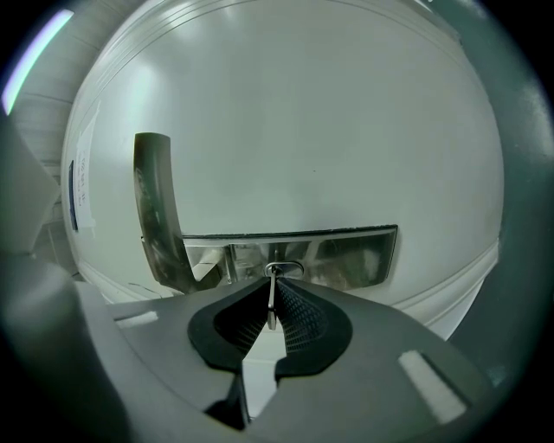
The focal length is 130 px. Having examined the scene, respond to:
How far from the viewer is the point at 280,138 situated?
0.103 m

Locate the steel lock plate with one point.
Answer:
(294, 255)

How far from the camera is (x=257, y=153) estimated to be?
0.358 feet

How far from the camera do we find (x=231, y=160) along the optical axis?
0.112 m

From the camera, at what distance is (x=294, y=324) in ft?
0.250

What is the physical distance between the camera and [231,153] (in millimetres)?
110

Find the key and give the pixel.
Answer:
[270, 298]

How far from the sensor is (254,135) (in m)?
0.105

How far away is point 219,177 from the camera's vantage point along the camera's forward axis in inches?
4.55

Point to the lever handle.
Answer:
(157, 217)
